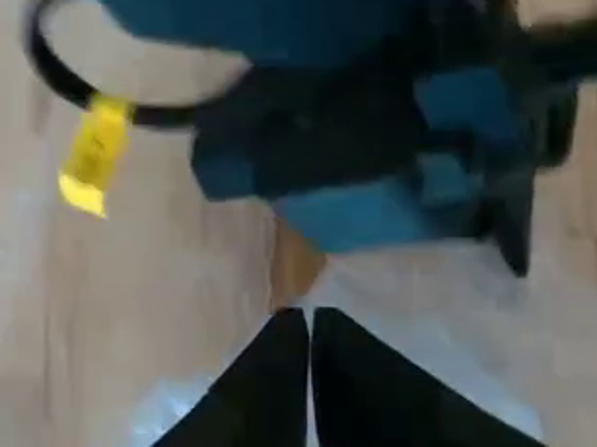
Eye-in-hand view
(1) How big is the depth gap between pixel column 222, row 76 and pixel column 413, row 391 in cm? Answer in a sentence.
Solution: Pixel column 222, row 76 sits 23.0 centimetres further back.
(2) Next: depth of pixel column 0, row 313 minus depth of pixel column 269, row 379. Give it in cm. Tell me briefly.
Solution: Looks like 20.8 centimetres.
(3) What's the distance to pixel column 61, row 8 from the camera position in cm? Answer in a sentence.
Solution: The depth is 30.8 centimetres.
